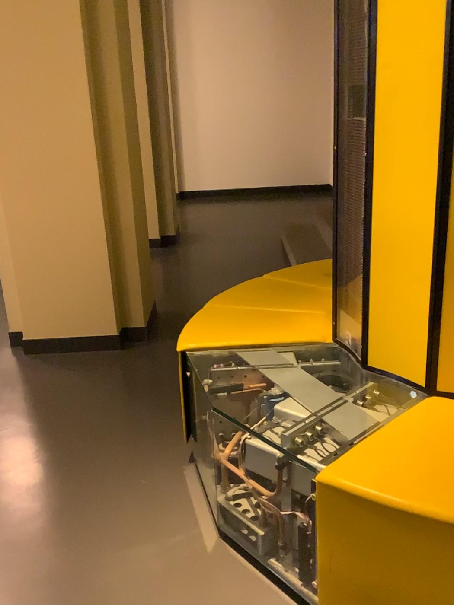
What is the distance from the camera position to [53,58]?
11.5ft

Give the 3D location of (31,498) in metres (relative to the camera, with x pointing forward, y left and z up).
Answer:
(2.52, 0.73, -0.73)

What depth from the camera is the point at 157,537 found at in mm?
2273

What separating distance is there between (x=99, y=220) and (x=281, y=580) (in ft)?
7.56

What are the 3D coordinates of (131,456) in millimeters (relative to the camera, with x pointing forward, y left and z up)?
(2802, 391, -636)

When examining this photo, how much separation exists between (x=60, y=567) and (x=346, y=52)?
73.5 inches

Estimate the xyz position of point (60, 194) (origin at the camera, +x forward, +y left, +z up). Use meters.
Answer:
(3.71, 0.89, 0.58)

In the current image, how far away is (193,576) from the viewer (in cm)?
207

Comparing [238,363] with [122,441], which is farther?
[122,441]

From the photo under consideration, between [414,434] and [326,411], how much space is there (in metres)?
0.33

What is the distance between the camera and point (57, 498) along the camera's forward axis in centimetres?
252

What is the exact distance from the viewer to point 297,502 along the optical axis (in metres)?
1.91

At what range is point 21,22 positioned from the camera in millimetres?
3478

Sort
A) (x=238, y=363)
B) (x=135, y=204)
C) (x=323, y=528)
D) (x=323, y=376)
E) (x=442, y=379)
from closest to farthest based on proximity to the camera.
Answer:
(x=323, y=528), (x=442, y=379), (x=323, y=376), (x=238, y=363), (x=135, y=204)

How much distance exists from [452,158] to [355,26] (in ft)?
1.92

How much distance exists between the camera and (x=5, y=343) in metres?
4.09

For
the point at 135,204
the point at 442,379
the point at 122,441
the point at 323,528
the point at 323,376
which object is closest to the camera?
the point at 323,528

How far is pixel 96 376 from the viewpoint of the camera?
3.62 metres

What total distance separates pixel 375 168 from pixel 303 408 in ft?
2.51

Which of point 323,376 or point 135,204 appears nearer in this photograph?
point 323,376

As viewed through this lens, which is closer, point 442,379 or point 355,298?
point 442,379

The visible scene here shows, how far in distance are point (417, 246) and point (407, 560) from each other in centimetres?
89

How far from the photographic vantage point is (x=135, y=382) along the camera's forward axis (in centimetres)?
352
